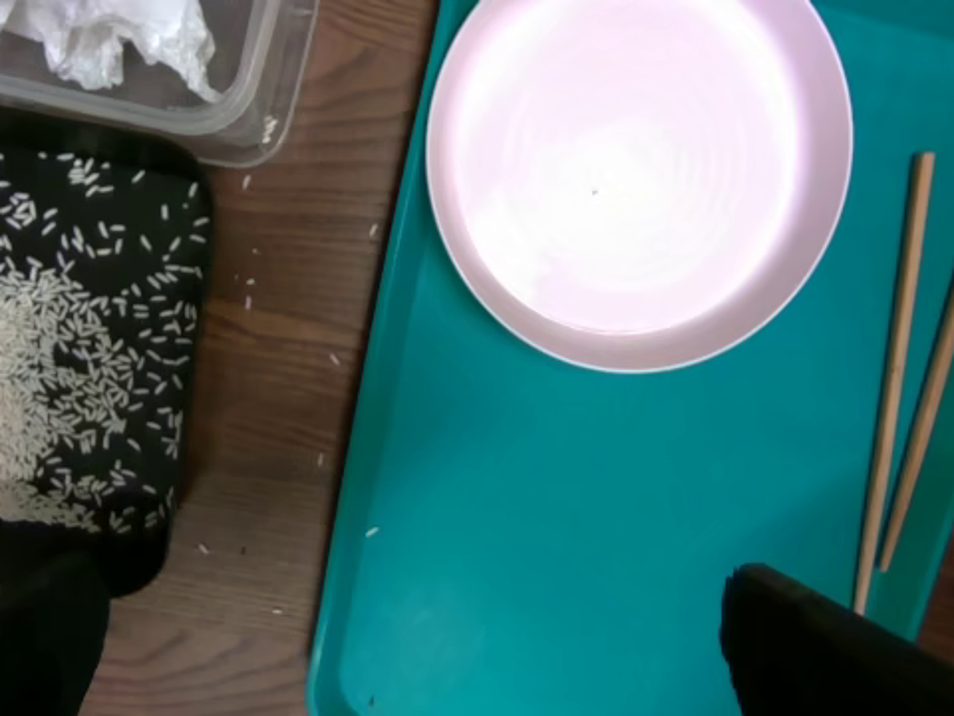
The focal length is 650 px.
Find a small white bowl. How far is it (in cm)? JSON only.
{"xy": [642, 118], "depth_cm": 28.8}
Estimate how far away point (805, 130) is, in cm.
28.9
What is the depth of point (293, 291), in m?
0.292
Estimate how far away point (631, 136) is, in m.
0.289
